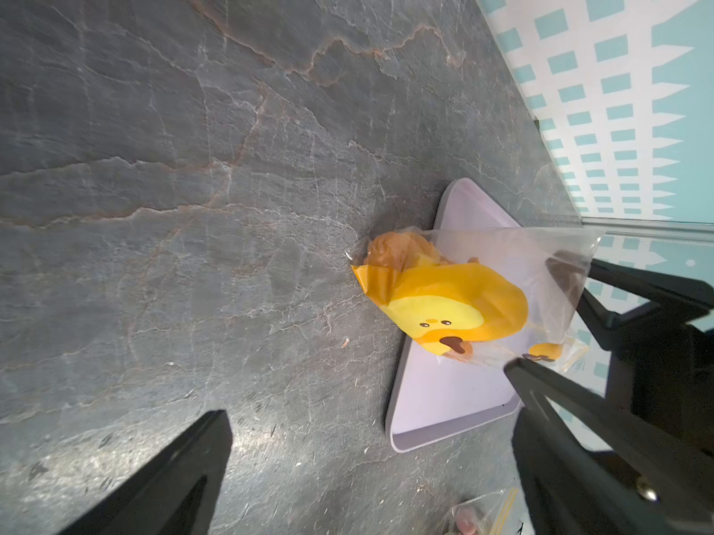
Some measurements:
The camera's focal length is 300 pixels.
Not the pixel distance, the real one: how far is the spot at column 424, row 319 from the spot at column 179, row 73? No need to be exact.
8 inches.

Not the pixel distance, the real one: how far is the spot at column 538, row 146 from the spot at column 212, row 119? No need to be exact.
19 inches.

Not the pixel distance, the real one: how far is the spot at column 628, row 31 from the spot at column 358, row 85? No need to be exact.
13 inches.

